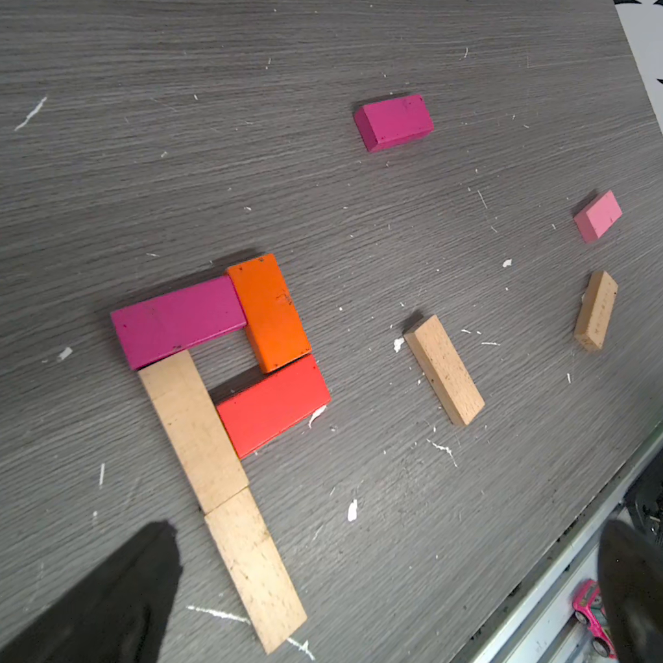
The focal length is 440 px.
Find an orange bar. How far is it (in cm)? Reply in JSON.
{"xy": [269, 312], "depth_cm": 25.1}
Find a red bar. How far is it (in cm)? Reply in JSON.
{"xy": [272, 405], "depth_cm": 24.2}
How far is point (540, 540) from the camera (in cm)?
34.3
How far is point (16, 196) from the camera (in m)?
0.21
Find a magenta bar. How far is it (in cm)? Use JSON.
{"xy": [179, 320], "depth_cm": 22.6}
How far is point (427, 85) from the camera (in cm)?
37.4
